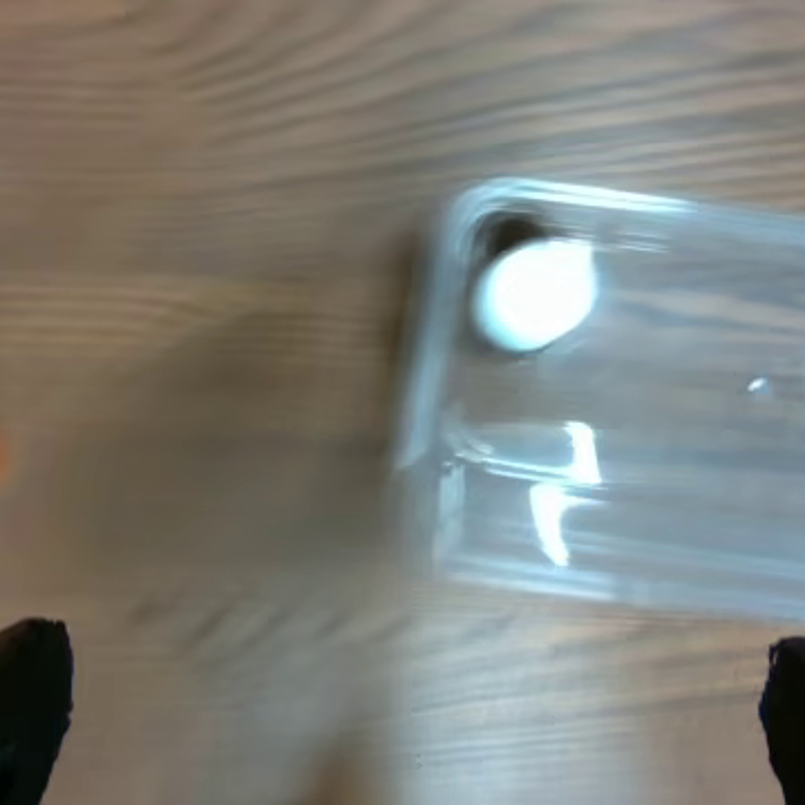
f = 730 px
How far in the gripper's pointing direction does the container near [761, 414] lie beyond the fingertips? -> It's 0.226 meters.
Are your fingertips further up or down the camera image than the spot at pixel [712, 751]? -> The fingertips are further up in the camera image.
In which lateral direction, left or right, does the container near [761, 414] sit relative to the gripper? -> Looks like right.
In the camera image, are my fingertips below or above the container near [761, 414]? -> In the camera image, the fingertips are below the container near [761, 414].
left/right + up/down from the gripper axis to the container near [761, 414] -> Go 0.159 meters right and 0.078 meters down.
